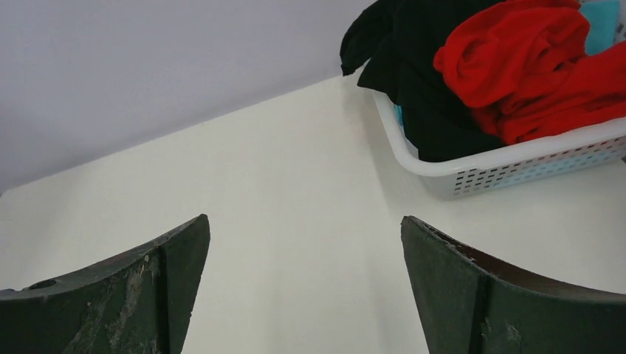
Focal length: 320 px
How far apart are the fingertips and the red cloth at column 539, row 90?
24.2cm
